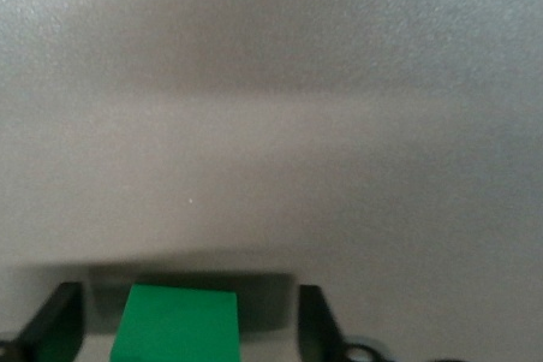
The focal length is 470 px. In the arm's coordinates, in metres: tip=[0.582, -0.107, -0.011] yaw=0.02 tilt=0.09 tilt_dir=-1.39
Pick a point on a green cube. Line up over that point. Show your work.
Green cube: pixel (177, 357)
Spot straight below the gripper: (190, 322)
Error right in the picture ≈ -0.001 m
Error up in the picture ≈ 0.014 m (measured in the arm's xy plane; from this camera angle, the point appears below the landing spot)
Picture right, in the arm's axes = (cos(yaw), sin(yaw)) = (cos(0.02), sin(0.02)) = (1.000, 0.020)
Picture up, in the arm's axes = (-sin(yaw), cos(yaw)) = (-0.020, 1.000)
Move = error right × picture right + error up × picture up = -0.001 × (1.000, 0.020) + 0.014 × (-0.020, 1.000) = (-0.001, 0.014) m
Target = tip + move = (0.582, -0.107) + (-0.001, 0.014) = (0.581, -0.093) m
Length of the move = √((-0.001)² + 0.014²) = 0.014 m
Already lined up (within 0.02 m)? 0.014 < 0.02, so yes
